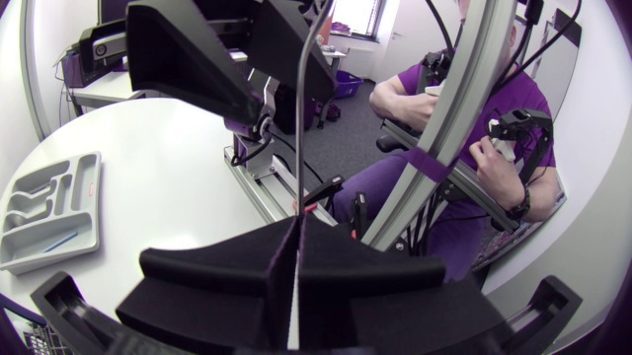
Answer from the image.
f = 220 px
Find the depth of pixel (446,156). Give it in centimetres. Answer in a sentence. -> I'd estimate 13.6 centimeters.
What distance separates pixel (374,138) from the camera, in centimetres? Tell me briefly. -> Looks like 214.6 centimeters.
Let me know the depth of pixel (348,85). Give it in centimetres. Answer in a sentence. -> It's 267.8 centimeters away.
